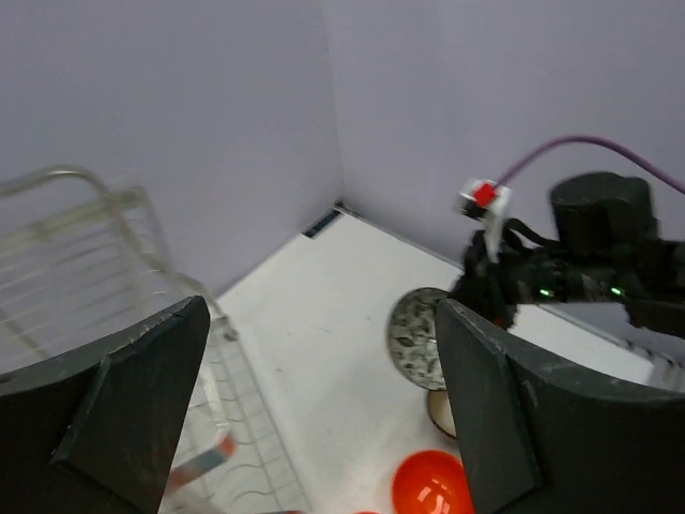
What is the Euclidean distance from the gripper fingertips to the grey patterned bowl at [408, 339]?
=> approx 36.6 cm
